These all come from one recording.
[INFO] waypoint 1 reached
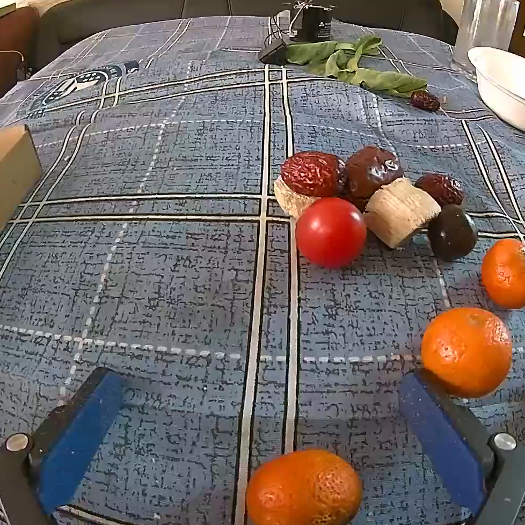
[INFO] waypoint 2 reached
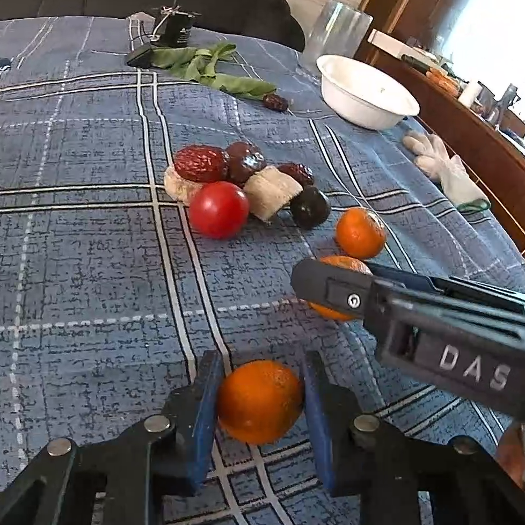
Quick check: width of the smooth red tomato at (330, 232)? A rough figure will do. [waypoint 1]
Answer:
3 centimeters
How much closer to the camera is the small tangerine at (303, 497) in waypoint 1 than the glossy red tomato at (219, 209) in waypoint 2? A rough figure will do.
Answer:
9 centimeters
